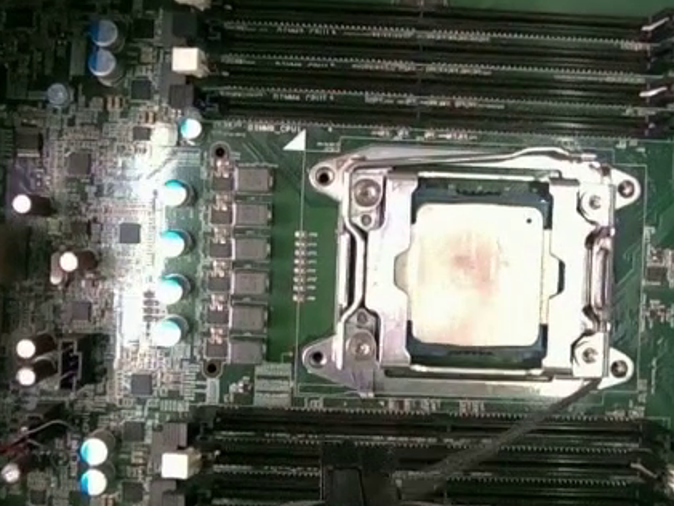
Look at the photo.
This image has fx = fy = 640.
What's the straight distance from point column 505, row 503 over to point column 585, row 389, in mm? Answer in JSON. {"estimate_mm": 43}
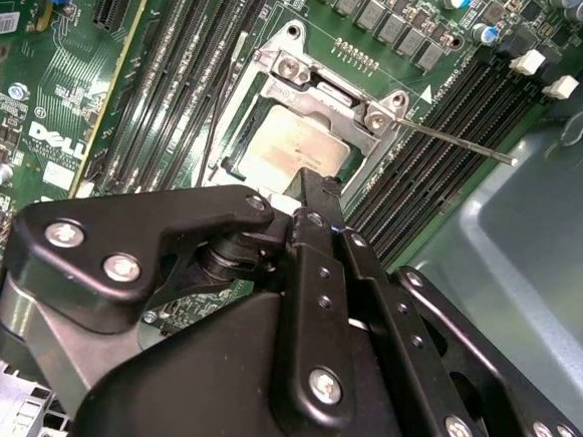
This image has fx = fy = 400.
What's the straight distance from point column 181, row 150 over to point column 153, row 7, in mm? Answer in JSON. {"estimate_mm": 65}
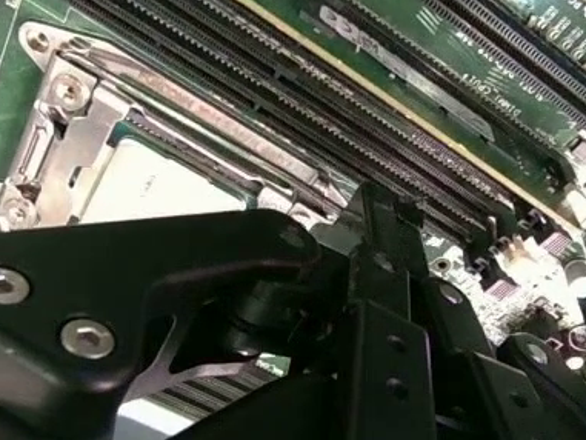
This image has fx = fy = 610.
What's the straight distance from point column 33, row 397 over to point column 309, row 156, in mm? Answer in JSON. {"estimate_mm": 112}
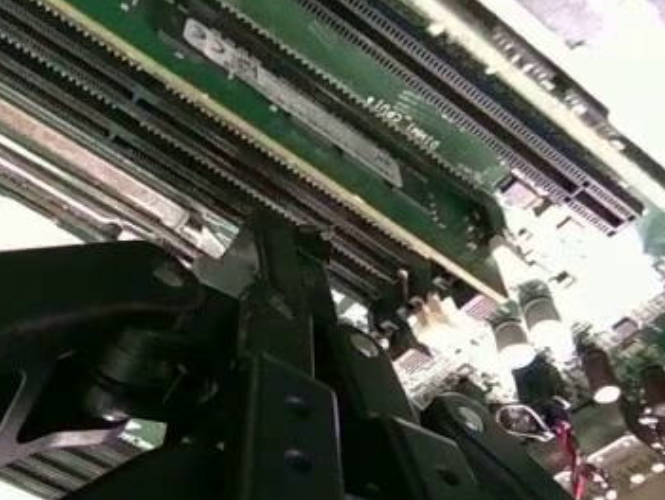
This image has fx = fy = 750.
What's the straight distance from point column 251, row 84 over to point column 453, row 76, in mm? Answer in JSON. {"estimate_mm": 37}
